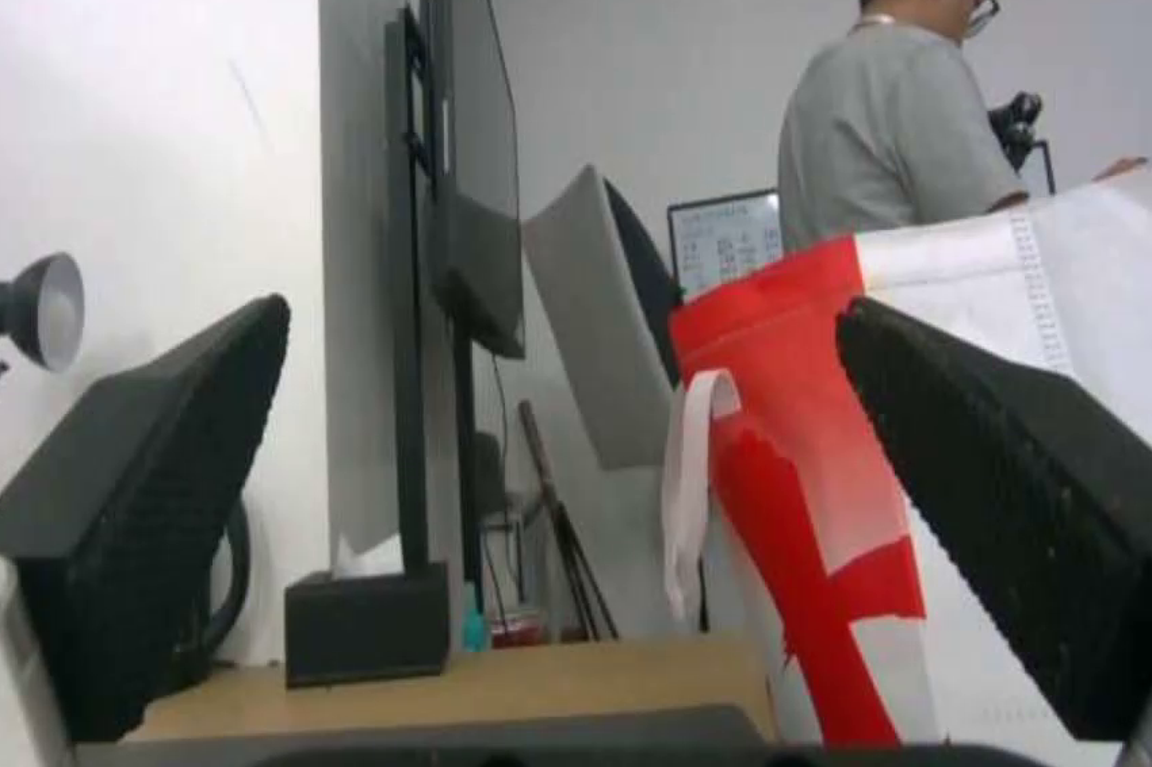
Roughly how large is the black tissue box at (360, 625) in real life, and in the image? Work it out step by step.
Actual size ≈ 21.0 cm
Edge pixels: (284, 632), (448, 619)
Size in pixels = √((448 - 284)² + (632 - 619)²) = 165 px
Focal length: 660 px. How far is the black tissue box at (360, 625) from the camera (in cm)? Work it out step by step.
Depth = focal length × actual size / size in pixels = 660 × 21.0 / 165 = 84.0 cm
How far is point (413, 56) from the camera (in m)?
1.23
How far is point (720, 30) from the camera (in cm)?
349.6
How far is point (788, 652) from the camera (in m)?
0.36
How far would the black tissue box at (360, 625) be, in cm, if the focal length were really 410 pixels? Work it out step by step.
Depth = focal length × actual size / size in pixels = 410 × 21.0 / 165 = 52.2 cm
